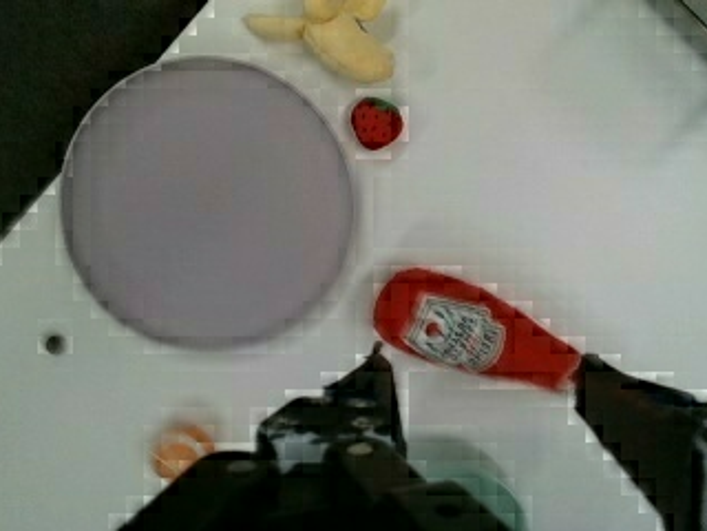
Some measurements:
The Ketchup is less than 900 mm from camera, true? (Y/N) Y
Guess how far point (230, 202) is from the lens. 558 mm
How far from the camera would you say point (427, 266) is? 584 mm
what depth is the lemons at not in this picture
